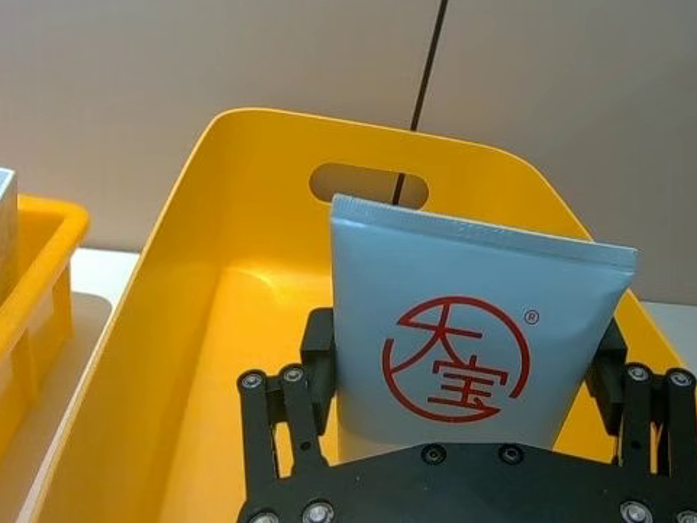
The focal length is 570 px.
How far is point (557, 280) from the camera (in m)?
0.142
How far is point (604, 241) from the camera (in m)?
0.447
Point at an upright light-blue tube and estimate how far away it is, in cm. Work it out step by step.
Pixel: (480, 284)
Edges: (335, 323), (585, 369)
Apparent span = sqrt((585 - 335)^2 + (369 - 323)^2) = 254 px
Physical span: about 6.7 cm
Distance = focal length * physical span / apparent span = 570 * 6.7 / 254 = 15.0 cm
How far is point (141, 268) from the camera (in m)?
0.196
